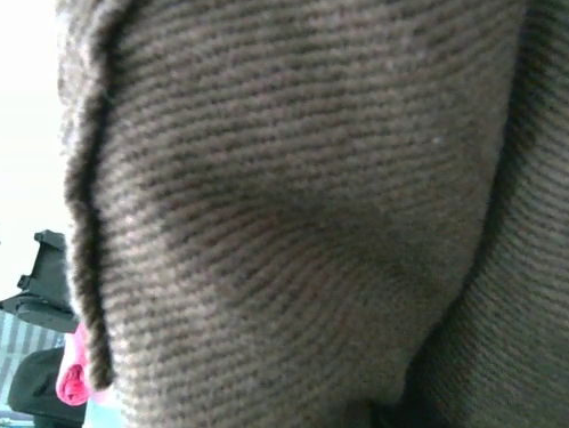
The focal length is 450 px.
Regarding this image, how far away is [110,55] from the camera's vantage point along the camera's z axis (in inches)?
1.92

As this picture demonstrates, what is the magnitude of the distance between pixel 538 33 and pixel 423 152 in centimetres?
1.9

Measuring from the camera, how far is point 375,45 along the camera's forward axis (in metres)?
0.048

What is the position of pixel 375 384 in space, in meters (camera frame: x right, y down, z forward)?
(0.013, 0.023, 0.063)

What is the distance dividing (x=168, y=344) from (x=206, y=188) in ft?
0.063

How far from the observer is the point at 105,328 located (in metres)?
0.058

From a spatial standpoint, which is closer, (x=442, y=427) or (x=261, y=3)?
(x=261, y=3)

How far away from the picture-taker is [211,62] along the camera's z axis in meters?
0.049

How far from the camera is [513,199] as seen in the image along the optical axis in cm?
5.7

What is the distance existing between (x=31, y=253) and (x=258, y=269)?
43.4 cm

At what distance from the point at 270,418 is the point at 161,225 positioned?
0.090 ft

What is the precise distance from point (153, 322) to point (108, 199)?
16 millimetres

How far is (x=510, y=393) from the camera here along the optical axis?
0.213 feet

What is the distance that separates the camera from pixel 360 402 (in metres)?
0.064

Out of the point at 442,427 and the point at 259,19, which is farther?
the point at 442,427

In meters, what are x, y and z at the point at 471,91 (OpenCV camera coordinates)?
(0.022, -0.014, 0.052)

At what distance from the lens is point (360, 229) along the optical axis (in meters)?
0.058

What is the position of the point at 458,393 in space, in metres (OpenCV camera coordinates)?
(0.026, 0.026, 0.067)

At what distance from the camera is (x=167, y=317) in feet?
0.176
